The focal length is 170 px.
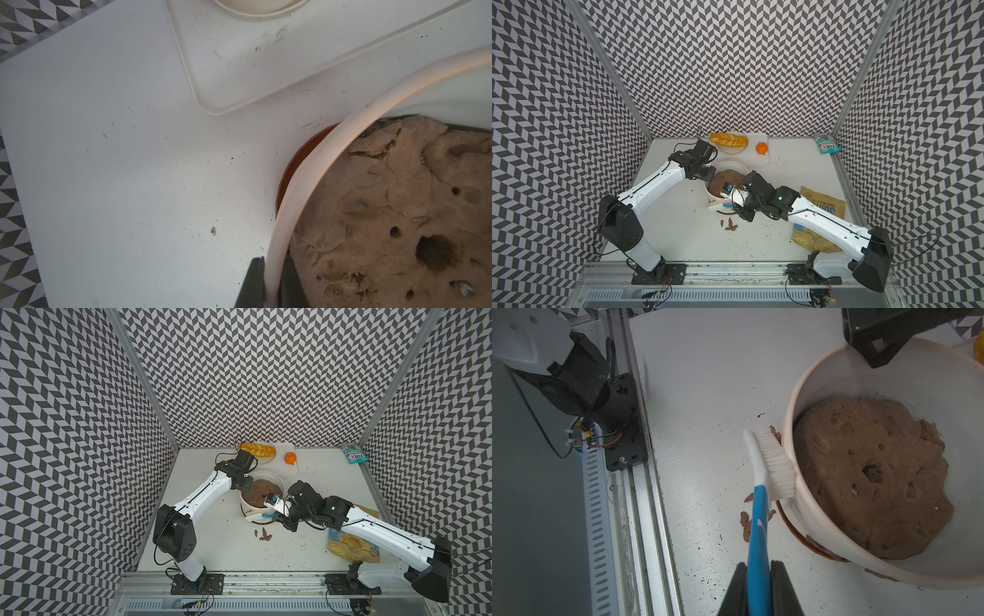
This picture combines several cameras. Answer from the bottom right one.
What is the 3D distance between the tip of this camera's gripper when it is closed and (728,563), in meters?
0.199

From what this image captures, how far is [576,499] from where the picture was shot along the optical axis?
11.88 inches

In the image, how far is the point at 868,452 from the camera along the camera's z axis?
0.180 m

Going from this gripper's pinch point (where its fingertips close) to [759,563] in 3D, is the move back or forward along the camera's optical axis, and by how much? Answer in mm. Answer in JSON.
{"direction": "back", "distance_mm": 21}

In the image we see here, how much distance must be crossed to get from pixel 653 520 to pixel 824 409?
299 mm

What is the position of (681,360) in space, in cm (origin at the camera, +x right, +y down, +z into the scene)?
(-13.8, -21.9, 37.8)

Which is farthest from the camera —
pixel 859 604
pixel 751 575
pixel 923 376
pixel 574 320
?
pixel 574 320

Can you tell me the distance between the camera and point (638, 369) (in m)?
0.373

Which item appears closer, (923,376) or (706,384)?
(923,376)

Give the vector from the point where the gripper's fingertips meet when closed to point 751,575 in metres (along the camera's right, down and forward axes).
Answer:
(-0.002, -0.010, -0.024)

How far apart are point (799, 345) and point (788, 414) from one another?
1.038ft

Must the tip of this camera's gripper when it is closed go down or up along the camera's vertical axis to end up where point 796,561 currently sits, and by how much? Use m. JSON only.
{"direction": "down", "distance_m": 0.085}

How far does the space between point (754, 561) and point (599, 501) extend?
1.125ft

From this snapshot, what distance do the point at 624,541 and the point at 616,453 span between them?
14.4 centimetres

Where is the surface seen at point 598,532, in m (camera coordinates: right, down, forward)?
(-0.243, 0.103, 0.286)

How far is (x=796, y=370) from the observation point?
1.180 ft

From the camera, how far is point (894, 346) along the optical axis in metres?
0.158

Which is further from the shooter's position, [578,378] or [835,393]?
[578,378]

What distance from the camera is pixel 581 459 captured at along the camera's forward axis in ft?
1.051

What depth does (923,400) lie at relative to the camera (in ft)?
0.624

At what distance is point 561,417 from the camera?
345 mm

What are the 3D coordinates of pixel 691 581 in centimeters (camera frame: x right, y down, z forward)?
(-8.2, 16.5, 26.4)

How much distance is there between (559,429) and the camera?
0.338 meters

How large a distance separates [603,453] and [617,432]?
0.045 m

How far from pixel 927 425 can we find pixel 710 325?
440mm

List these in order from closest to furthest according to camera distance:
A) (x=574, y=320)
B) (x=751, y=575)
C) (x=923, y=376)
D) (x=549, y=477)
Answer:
(x=751, y=575)
(x=923, y=376)
(x=549, y=477)
(x=574, y=320)

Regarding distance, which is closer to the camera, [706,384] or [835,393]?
[835,393]
